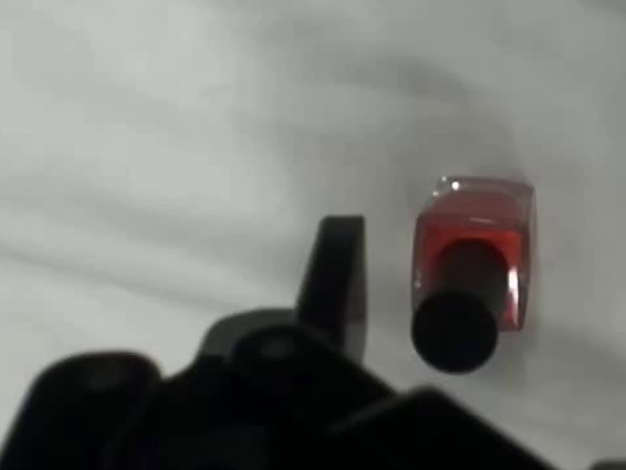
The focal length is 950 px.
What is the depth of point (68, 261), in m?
0.274
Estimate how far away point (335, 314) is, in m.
0.126
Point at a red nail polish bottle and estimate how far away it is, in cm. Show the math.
Pixel: (475, 225)
Edges: (413, 271), (530, 279)
Apparent size = √((530 - 413)² + (279 - 271)²) = 117 px
Real size ≈ 2.7 cm
Depth = focal length · real size / apparent size = 950 · 2.7 / 117 = 21.9 cm
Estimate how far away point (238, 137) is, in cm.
26.3
